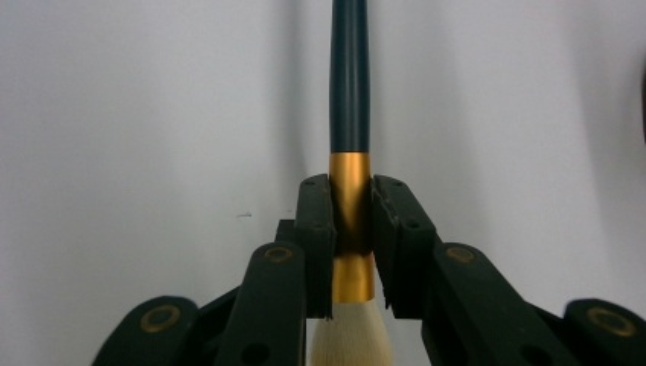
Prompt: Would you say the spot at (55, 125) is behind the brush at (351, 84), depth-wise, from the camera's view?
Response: yes

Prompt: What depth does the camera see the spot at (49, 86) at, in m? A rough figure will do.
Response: 0.13 meters from the camera.

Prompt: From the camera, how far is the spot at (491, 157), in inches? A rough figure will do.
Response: It's 6 inches away.

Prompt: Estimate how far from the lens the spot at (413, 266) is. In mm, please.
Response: Around 68 millimeters.

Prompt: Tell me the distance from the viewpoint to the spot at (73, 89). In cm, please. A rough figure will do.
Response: 13 centimeters from the camera.

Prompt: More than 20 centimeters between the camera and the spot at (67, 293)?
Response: no

